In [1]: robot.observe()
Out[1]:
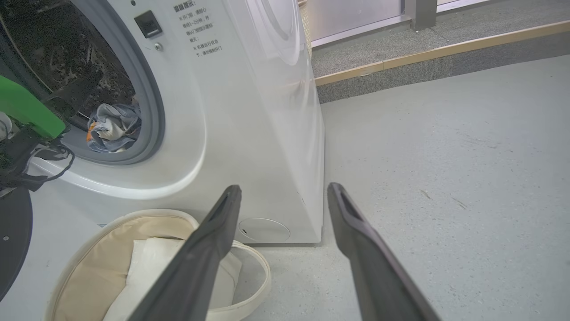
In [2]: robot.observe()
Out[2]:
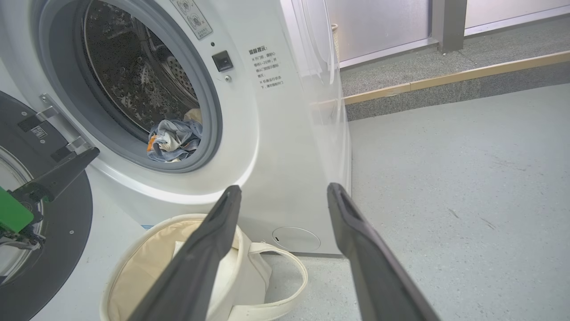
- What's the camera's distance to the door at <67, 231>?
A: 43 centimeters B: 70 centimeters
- A: 43 centimeters
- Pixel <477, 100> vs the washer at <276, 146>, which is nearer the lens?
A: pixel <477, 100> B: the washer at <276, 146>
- B: the washer at <276, 146>
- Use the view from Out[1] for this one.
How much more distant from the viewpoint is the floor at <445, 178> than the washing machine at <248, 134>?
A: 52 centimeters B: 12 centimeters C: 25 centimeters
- C: 25 centimeters
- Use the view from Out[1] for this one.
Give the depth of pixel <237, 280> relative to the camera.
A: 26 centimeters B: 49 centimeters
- B: 49 centimeters
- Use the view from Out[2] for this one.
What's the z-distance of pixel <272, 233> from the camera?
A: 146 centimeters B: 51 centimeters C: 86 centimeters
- B: 51 centimeters
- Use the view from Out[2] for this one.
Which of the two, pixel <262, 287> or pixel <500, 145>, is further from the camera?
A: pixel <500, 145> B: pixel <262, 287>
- A: pixel <500, 145>
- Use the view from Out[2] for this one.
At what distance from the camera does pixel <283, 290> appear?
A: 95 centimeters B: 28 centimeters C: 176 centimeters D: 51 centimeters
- D: 51 centimeters
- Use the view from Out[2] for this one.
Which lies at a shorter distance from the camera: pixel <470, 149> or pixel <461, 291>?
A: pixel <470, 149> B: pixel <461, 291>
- B: pixel <461, 291>
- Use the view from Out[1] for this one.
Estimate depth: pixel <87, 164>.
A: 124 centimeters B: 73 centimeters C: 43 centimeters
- C: 43 centimeters
